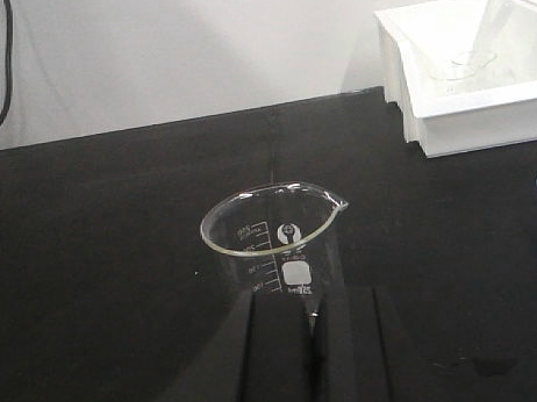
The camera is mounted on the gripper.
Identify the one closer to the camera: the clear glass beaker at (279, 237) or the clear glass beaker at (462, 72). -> the clear glass beaker at (279, 237)
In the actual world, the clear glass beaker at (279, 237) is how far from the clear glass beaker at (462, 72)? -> around 45 cm
